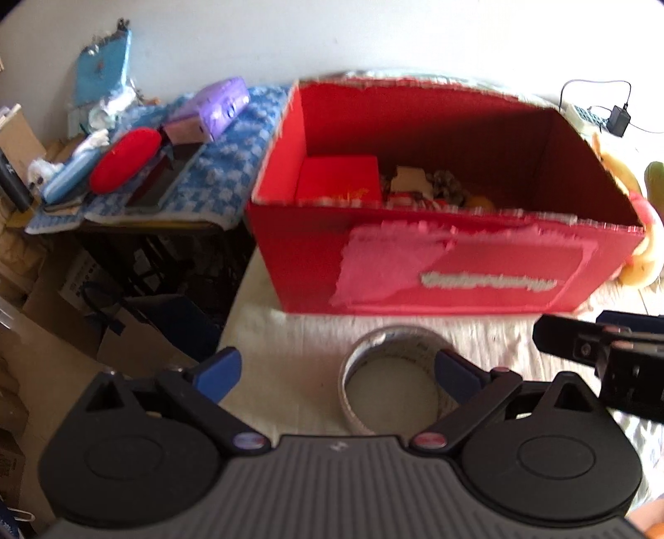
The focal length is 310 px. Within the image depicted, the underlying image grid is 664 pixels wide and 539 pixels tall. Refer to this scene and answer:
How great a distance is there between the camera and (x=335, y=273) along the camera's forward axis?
210 millimetres

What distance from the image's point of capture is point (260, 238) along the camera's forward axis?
184mm

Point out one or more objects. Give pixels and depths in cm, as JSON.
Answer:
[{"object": "red box", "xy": [436, 265], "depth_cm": 19.7}, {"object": "pale bed sheet", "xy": [291, 344], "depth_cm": 25.2}, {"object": "cluttered side table", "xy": [187, 178], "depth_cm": 41.3}, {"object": "tape roll", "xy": [390, 392], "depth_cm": 22.9}]

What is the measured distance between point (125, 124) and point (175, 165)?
0.40 m

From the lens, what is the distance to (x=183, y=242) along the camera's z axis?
3.963 feet

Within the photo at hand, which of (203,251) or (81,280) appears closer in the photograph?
(81,280)

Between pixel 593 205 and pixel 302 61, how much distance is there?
2.178ft

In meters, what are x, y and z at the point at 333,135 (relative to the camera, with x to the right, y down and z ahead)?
(-0.011, -0.156, 0.319)

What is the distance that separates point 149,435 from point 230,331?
217mm

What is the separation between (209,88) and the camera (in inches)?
18.57

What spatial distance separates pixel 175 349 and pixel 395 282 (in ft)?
2.44

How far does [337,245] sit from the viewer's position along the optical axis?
0.608 ft

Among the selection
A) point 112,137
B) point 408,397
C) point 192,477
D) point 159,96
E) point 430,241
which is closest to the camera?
point 192,477

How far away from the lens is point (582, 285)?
21.2 centimetres

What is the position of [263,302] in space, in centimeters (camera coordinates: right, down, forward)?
(-7.2, 2.3, 27.6)

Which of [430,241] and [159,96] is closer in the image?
[430,241]

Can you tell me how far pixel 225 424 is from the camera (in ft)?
0.21

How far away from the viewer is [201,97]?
1.472 feet
